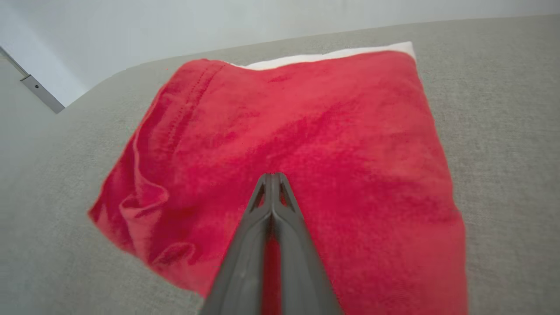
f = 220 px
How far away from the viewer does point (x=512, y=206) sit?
Around 10.5 centimeters.
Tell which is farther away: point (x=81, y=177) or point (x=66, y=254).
Point (x=81, y=177).
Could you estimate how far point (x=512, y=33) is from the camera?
Around 20.5 centimeters.
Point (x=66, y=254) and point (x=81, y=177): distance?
Around 8.2 centimeters.
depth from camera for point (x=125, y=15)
Around 61.2 centimeters.
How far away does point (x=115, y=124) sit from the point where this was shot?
Around 25.8 centimeters.
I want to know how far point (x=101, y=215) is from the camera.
Around 11.1 centimeters.
